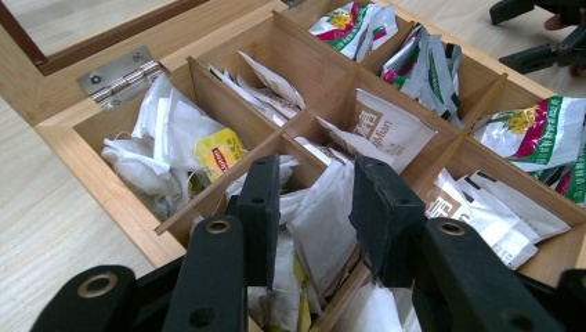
What distance is the surface at (501, 219) from the camera at (cm)? Just the number.

15.6

distance from camera to the surface at (10, 152) (cm)? Just the number.

20.8

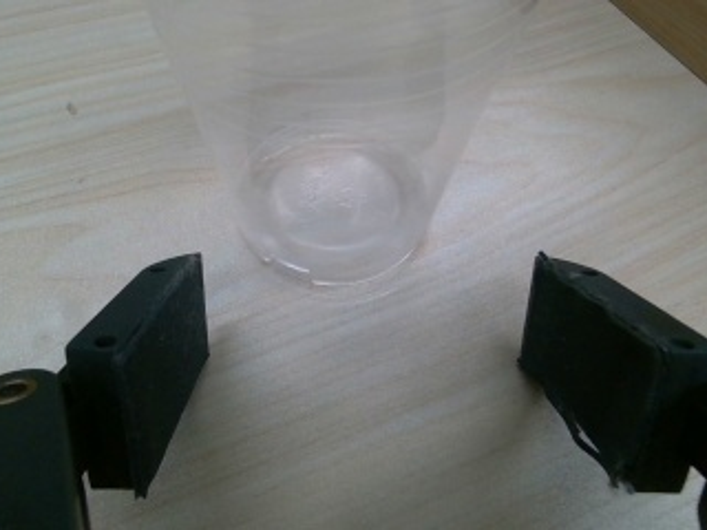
What distance is the surface at (624, 113) from the camera at (cm)? Just the number.

14.5

distance from camera to the surface at (177, 367) (cm)? Just the number.

7.6

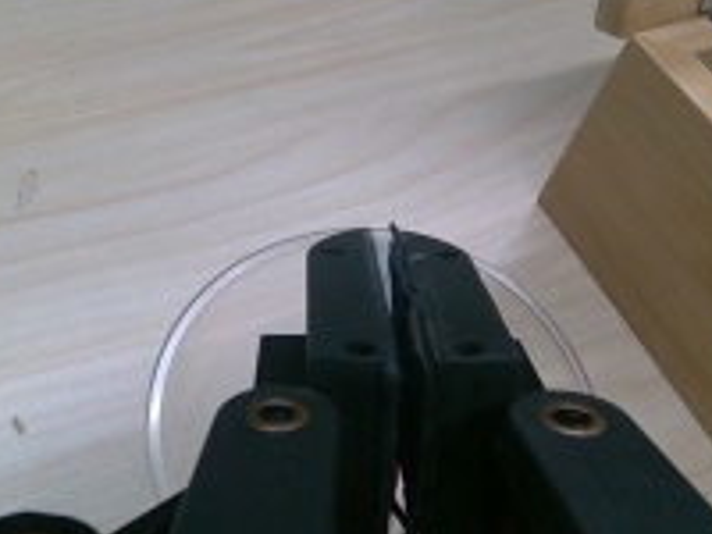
What distance is the surface at (236, 201) from the camera at (cm)? Just the number.

25.7

distance from camera to the surface at (26, 40) (cm)? Just the number.

28.5

